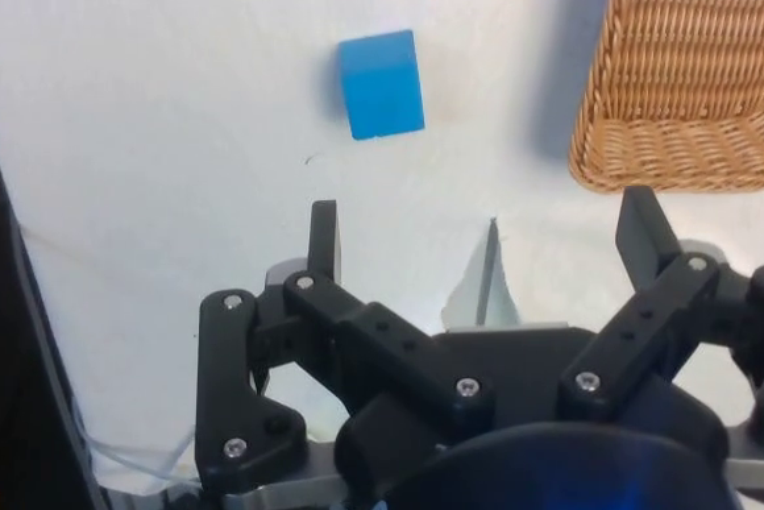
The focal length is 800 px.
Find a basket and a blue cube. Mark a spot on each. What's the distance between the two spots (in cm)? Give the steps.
Basket: at (696, 88), depth ≈ 56.7 cm
Blue cube: at (382, 83), depth ≈ 51.6 cm
Gap across the image ≈ 22.0 cm
Depth gap = 56.7 - 51.6 = 5.1 cm
Straight-line distance = √(gap across the image² + depth gap²) = √(22.0² + 5.1²) = 22.6 cm
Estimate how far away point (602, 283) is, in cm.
69.9
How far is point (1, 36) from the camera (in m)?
0.538
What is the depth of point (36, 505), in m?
1.024
